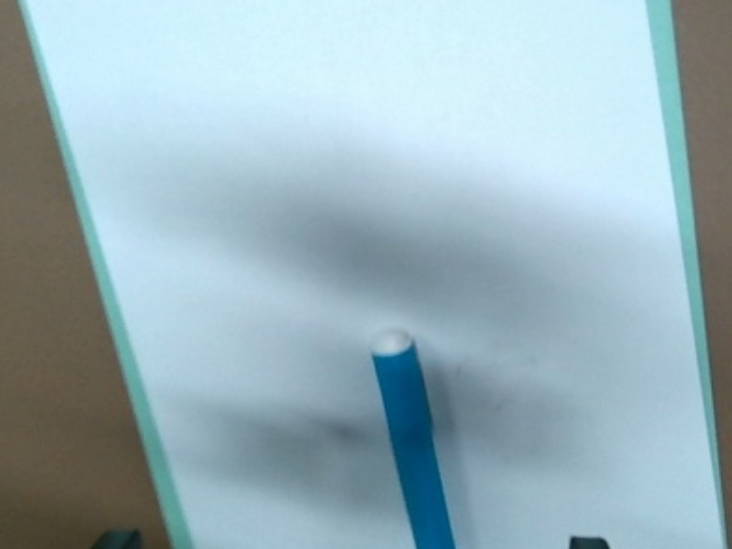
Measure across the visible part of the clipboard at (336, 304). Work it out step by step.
Actual span ≈ 22.2 cm
Edges: (118, 348), (693, 233)
Span in pixels = √((693 - 118)² + (348 - 233)²) = 586 px
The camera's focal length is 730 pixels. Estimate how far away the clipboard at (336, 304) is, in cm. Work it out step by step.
Depth = focal length × actual span / span in pixels = 730 × 22.2 / 586 = 27.7 cm
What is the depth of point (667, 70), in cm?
25.3
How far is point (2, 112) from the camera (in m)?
0.263
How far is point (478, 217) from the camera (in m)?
0.265
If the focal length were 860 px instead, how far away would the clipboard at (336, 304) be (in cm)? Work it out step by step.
Depth = focal length × actual span / span in pixels = 860 × 22.2 / 586 = 32.6 cm
